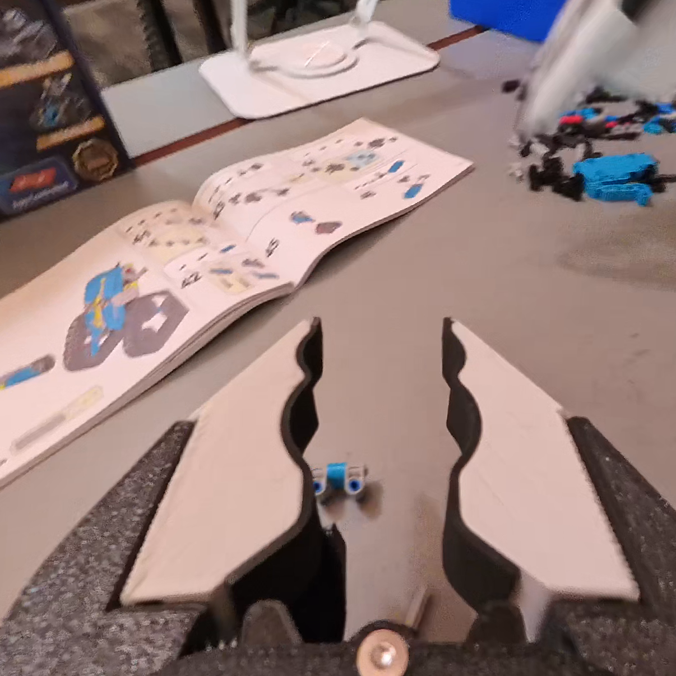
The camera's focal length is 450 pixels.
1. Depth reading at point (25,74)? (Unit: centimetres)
33
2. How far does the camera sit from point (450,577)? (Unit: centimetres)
8
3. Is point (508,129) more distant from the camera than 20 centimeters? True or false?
True
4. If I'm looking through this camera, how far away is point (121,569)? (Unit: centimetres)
7
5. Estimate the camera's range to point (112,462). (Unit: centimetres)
23
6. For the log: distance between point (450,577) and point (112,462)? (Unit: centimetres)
20
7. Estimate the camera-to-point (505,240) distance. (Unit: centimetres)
30
